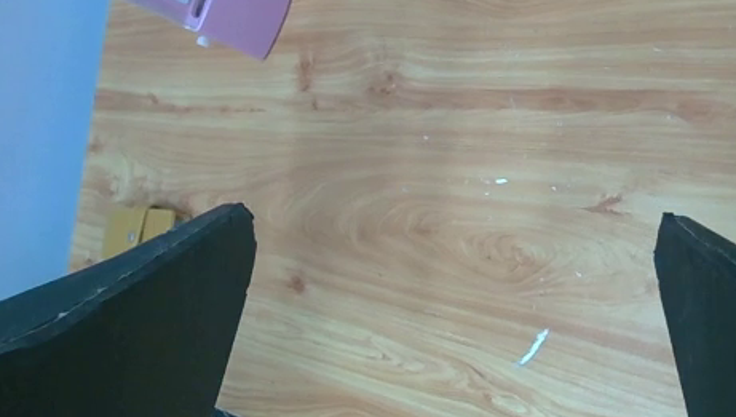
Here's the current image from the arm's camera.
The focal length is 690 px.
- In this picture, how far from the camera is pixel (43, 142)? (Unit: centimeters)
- Approx. 81.0 cm.
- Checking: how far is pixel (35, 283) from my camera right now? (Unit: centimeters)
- Approx. 83.1 cm.
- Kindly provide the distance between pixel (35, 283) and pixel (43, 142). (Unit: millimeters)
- Approx. 156 mm.
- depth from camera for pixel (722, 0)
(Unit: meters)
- Approx. 0.349 m.
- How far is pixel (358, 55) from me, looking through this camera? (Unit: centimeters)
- Approx. 53.1 cm.
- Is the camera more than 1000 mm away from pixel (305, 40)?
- No.
